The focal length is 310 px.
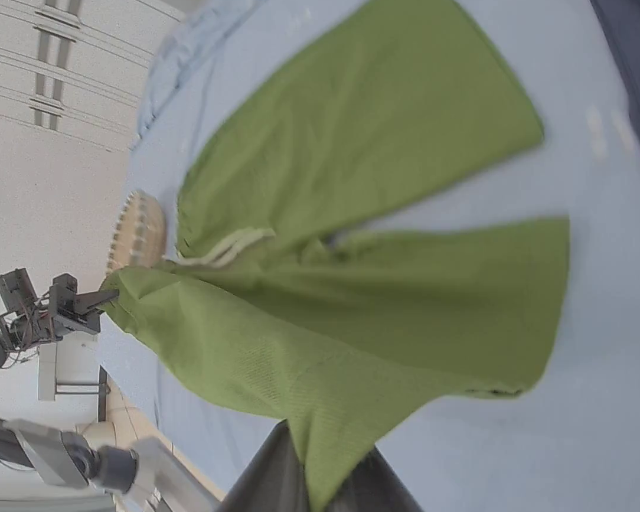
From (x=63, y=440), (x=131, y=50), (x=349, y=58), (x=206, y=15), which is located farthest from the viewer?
(x=131, y=50)

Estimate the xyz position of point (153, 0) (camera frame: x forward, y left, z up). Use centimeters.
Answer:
(96.9, 70.1, 109.9)

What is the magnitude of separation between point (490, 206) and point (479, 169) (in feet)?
0.09

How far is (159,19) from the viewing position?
1.07 meters

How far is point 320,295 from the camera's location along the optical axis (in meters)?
0.24

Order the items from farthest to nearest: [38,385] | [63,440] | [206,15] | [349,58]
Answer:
1. [38,385]
2. [206,15]
3. [63,440]
4. [349,58]

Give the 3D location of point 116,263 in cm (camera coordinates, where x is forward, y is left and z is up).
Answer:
(67.0, 50.6, -1.7)

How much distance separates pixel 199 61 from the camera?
0.74m

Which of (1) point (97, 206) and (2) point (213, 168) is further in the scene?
(1) point (97, 206)

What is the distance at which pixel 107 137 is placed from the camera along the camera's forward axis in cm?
194.8

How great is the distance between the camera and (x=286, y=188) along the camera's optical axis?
318 millimetres

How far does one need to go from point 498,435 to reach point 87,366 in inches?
153.05

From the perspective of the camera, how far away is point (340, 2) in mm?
338

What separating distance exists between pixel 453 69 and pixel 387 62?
0.07m

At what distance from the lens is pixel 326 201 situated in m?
0.27

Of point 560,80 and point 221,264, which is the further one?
point 221,264

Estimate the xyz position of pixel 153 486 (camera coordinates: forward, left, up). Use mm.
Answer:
(396, 279, -390)

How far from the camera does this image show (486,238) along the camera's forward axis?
0.570ft

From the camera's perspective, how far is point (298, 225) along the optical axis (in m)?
0.29

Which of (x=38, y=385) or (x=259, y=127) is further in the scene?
(x=38, y=385)

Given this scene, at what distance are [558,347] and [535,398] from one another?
32 millimetres

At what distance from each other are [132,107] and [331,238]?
206.9cm

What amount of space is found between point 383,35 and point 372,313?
0.895 ft
